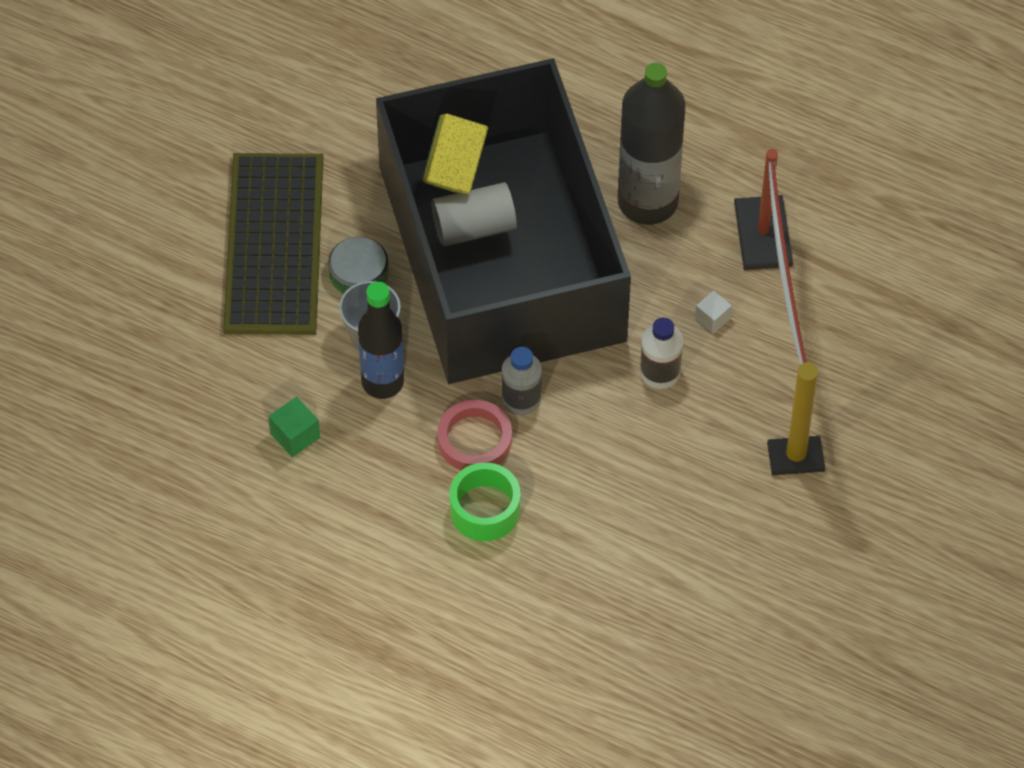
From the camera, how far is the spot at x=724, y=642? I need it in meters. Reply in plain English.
4.81m.

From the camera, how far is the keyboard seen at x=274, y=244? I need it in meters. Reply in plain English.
5.12m.

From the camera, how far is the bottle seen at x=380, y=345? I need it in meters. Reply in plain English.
4.89m.

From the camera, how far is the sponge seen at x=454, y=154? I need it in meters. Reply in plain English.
5.03m.

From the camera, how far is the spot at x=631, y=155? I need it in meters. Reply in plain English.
5.03m.

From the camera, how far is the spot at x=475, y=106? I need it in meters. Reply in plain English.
5.13m.

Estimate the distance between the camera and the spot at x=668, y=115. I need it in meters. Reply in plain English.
4.95m, roughly.

